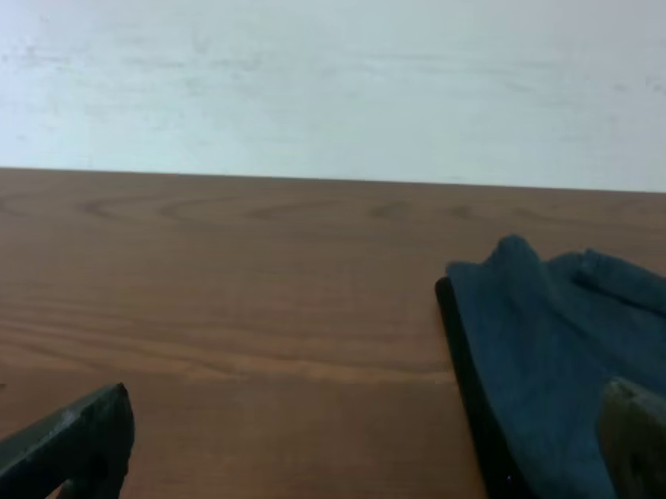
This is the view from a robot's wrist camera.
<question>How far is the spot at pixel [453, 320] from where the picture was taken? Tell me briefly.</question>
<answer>Maybe 35.4 cm.</answer>
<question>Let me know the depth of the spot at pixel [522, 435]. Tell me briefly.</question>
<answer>Looks like 24.8 cm.</answer>
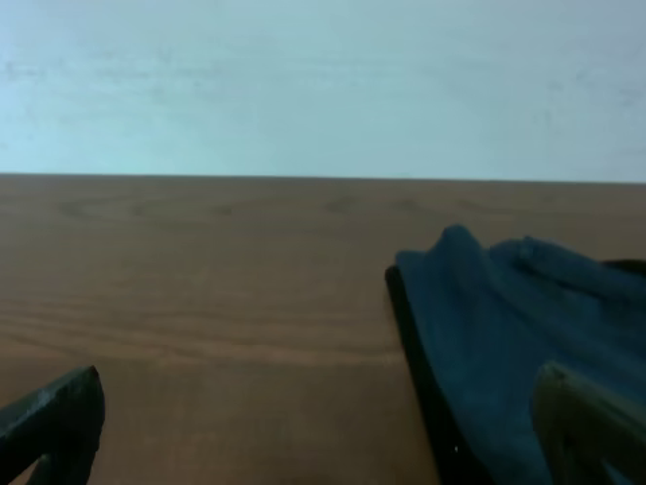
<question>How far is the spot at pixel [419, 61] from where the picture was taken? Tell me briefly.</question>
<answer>Maybe 53.2 cm.</answer>
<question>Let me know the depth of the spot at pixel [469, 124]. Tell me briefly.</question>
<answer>Looks like 56.9 cm.</answer>
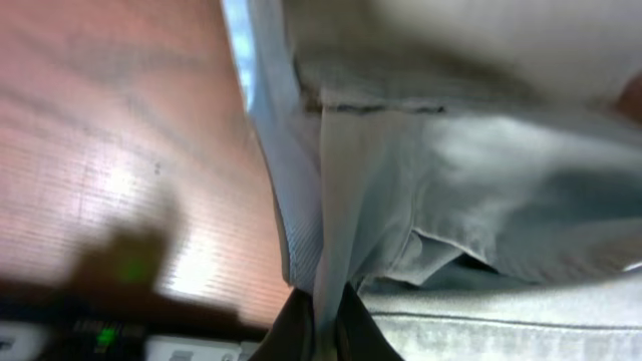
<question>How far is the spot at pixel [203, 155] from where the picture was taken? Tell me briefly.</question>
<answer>Maybe 24.1 cm.</answer>
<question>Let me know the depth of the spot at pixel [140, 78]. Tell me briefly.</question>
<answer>Looks like 21.3 cm.</answer>
